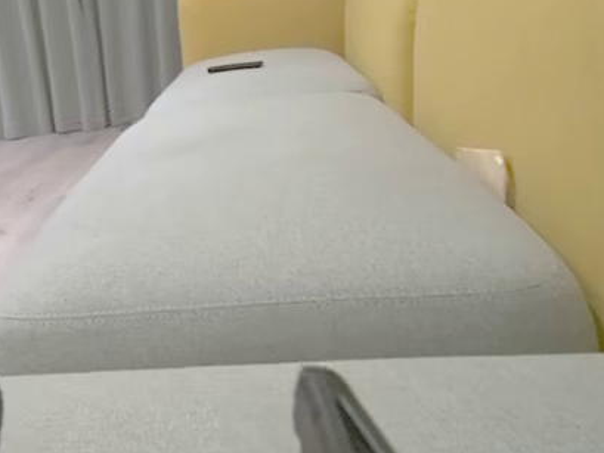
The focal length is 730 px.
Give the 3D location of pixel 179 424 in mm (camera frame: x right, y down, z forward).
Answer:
(-60, 100, 357)

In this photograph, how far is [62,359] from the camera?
1.994 feet

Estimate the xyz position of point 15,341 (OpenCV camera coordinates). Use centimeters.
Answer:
(-25.5, 10.1, 61.5)

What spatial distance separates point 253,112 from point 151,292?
2.522 feet

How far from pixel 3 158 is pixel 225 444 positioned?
3.23 m

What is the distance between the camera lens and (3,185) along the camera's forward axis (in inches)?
105.89

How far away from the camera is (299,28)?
2.88 m

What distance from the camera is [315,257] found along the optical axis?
674 millimetres

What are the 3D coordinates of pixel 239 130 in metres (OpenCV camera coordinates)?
(-0.101, -0.151, 1.195)

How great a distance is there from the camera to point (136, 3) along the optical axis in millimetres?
3718

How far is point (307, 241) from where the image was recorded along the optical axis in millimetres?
699

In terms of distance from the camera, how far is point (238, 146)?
1081 mm

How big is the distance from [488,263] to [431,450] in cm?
36.3

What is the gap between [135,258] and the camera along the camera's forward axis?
0.69 metres

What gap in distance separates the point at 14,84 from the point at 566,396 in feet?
12.62

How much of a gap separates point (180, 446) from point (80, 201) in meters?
0.63

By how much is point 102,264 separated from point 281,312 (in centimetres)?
18.3

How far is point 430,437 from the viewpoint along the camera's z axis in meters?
0.35

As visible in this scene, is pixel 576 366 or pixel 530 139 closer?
pixel 576 366
